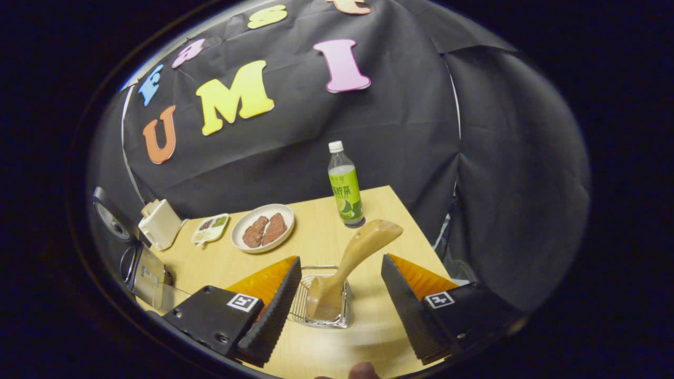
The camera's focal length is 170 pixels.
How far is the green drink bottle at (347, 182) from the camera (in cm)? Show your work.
Actual span ≈ 5.8 cm
Endpoints: (331, 186), (358, 181)
Apparent span = √((358 − 331)² + (186 − 181)²) = 27 px
Depth = focal length × actual span ÷ apparent span = 170 × 5.8 ÷ 27 = 36.5 cm
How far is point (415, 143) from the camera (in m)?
0.601
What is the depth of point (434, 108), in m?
0.525
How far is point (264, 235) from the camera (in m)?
0.399
